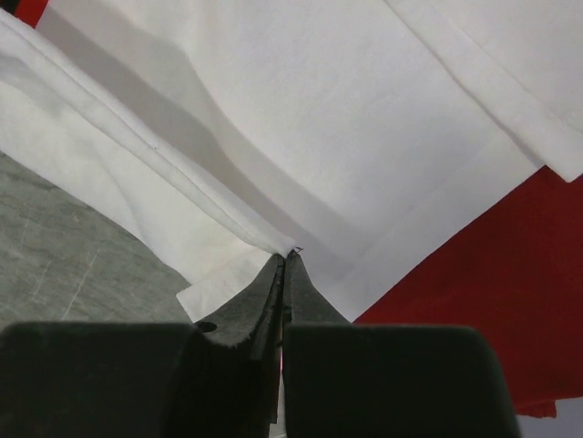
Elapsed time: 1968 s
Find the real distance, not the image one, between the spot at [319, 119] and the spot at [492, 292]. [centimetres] 12.8 cm
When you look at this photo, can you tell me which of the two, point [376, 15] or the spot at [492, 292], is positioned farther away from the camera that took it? the spot at [492, 292]
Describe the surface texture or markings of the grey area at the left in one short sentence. The grey surface has a streaky, grain-like texture with a few faint pale lines.
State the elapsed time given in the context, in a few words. 1968 s
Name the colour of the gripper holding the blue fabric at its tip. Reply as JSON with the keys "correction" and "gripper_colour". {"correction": "The fabric at the gripper's tip is white, not blue.", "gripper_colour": "black"}
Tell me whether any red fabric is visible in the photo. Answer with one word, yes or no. Yes
